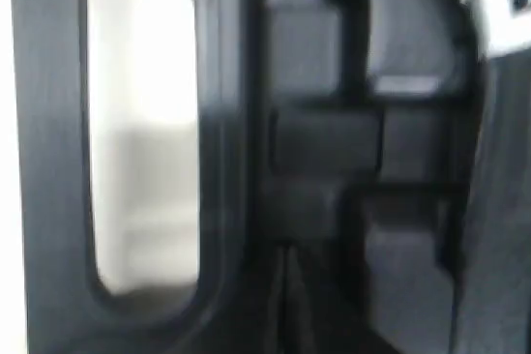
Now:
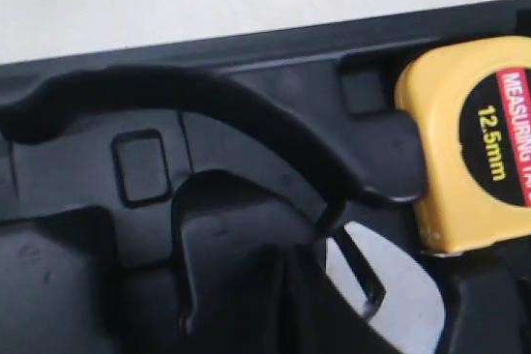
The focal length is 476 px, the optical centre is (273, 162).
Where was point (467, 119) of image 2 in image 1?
out of view
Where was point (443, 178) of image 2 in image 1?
out of view
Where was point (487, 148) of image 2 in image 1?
out of view
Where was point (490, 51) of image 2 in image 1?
out of view
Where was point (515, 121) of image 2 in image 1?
out of view
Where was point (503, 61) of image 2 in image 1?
out of view
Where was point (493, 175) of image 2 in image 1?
out of view
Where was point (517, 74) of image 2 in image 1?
out of view
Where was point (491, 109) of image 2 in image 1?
out of view
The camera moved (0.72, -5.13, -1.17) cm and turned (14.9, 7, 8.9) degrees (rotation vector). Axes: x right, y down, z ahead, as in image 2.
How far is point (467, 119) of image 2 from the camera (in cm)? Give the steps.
Match in image 1: out of view, so can't triangulate
Estimated depth ~ 12.4 cm
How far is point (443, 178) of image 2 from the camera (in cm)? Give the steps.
Match in image 1: out of view, so can't triangulate
Estimated depth ~ 12.3 cm
